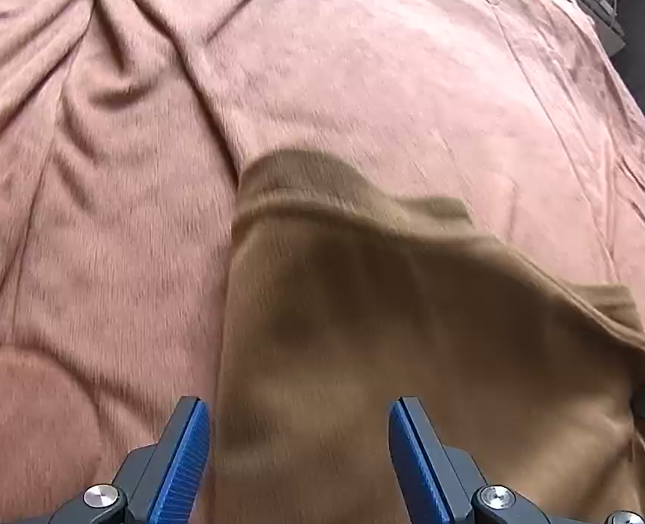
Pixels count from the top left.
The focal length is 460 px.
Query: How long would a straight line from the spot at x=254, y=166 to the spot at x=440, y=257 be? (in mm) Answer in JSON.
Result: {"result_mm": 73}
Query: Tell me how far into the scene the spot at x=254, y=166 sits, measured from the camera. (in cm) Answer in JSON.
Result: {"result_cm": 15.7}
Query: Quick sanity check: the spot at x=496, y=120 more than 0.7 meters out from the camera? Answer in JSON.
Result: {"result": false}
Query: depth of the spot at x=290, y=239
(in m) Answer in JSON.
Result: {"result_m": 0.144}
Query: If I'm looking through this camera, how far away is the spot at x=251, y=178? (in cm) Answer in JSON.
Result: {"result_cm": 15.5}
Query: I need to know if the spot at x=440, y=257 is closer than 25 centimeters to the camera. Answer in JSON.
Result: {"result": true}
